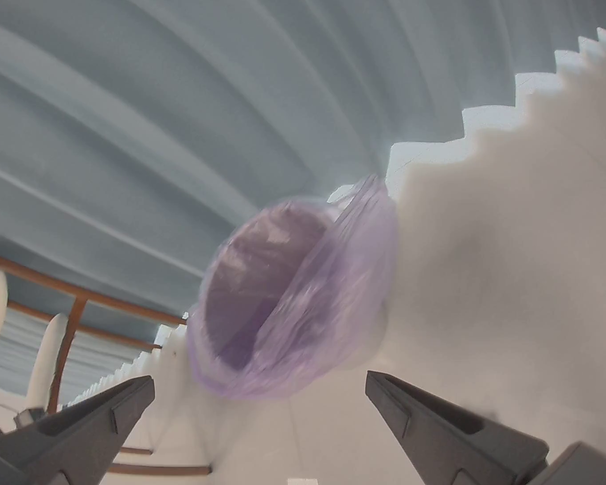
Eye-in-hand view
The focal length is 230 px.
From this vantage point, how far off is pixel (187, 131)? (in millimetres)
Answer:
Close to 344 mm.
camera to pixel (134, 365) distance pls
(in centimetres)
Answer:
That's 84.4 cm.
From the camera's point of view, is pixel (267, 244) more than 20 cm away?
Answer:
yes
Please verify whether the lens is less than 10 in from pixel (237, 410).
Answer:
no
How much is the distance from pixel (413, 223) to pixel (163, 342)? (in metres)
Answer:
Around 0.983 m.
